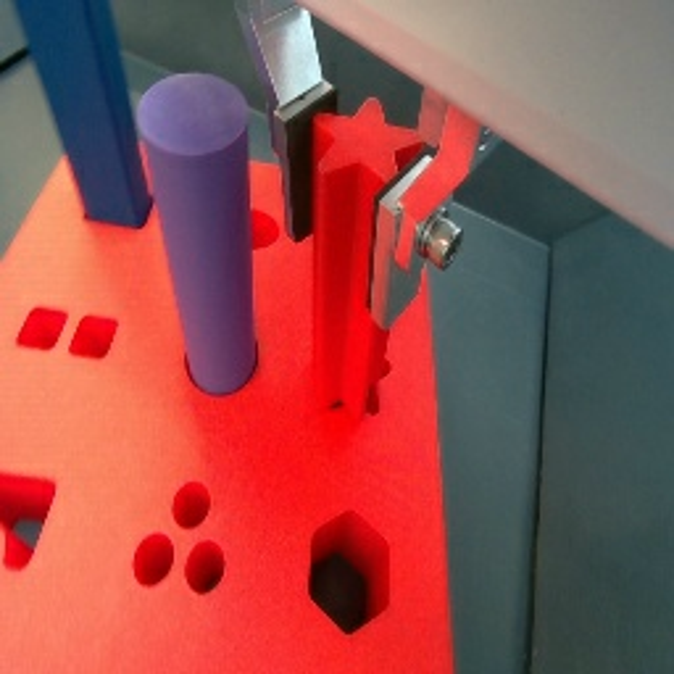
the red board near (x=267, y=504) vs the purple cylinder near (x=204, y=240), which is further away The red board
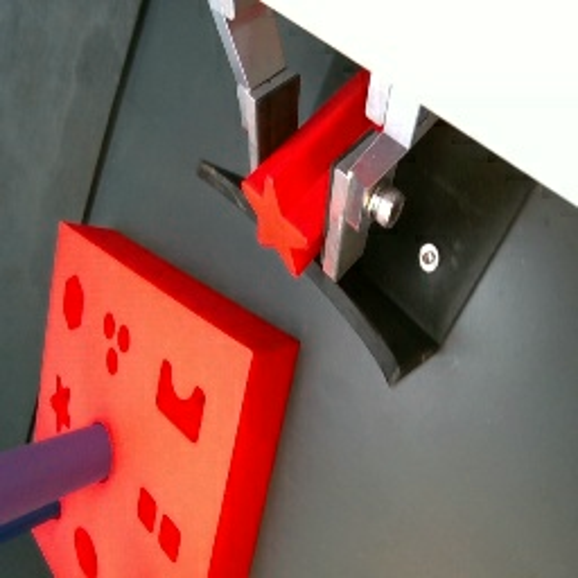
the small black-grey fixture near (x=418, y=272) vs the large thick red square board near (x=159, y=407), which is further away The large thick red square board
